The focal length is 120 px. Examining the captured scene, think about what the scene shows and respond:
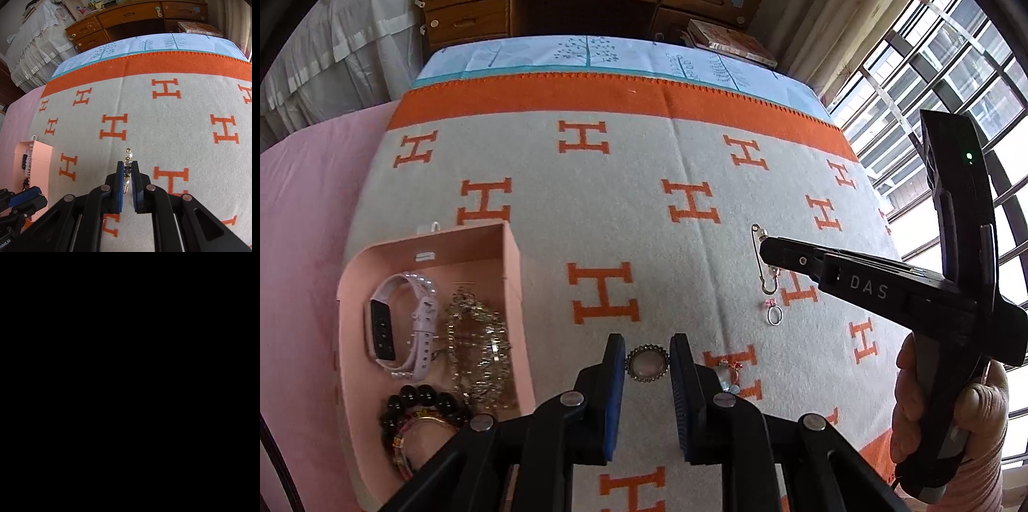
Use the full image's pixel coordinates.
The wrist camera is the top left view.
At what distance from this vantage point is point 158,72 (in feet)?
0.660

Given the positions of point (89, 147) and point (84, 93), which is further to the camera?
point (84, 93)

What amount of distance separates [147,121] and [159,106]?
30mm

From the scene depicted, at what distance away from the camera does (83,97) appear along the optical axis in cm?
24.1

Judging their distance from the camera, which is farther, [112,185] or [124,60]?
[124,60]

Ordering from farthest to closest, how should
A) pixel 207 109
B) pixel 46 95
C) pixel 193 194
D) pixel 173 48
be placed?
pixel 46 95 > pixel 173 48 > pixel 207 109 > pixel 193 194

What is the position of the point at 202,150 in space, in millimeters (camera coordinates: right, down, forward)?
(100, 31, 128)

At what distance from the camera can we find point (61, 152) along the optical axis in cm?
20.5

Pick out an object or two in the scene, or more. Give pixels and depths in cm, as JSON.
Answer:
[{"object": "beaded safety pin", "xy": [128, 157], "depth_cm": 12.7}]

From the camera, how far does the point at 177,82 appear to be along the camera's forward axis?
18.1 cm

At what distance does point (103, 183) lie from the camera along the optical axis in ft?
0.508

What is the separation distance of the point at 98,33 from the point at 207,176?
1148 mm

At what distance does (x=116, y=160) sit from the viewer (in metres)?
0.162

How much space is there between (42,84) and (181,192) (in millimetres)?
1849

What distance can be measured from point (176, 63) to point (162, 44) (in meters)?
0.094

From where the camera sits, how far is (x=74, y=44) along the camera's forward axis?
3.099 feet

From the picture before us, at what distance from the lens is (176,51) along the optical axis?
0.697 ft

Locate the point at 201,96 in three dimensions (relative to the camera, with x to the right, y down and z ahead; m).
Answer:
(0.118, -0.048, 0.156)
